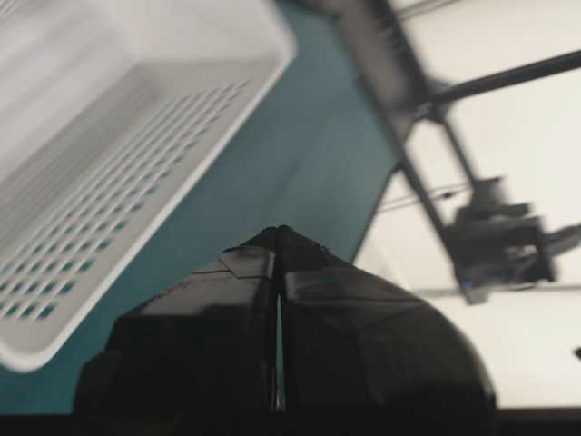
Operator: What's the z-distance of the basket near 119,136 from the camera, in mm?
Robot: About 431 mm
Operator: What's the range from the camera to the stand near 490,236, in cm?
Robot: About 81.0 cm
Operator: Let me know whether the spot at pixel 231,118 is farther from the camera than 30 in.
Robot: Nope
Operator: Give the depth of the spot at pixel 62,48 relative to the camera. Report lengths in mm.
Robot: About 401 mm
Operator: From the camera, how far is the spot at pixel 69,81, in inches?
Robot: About 16.0 in
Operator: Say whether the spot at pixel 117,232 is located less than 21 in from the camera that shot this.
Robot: Yep
